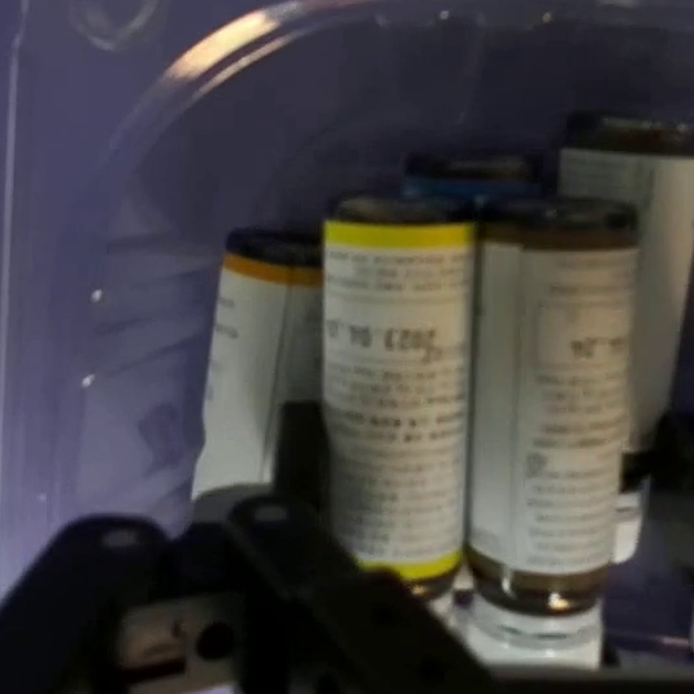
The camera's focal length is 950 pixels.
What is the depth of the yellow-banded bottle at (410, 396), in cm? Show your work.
True size ≈ 2.3 cm
Endpoints: (323, 393), (468, 398)
Size in the image = √((468 − 323)² + (398 − 393)²) = 145 px
Distance = focal length × true size ÷ size in the image = 950 × 2.3 ÷ 145 = 15.1 cm
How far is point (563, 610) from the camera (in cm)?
15.3
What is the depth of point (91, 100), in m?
0.189
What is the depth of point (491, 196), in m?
0.153
